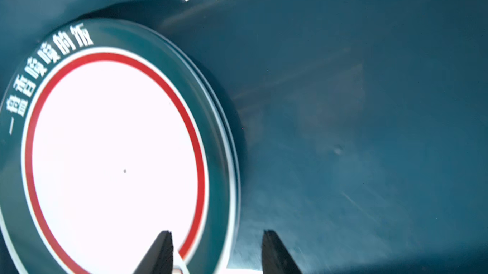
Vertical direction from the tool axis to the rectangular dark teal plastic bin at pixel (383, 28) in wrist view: up
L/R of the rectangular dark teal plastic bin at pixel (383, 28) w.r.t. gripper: right
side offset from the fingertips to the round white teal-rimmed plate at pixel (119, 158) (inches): left: 2
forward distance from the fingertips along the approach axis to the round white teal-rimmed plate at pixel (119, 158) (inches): 2
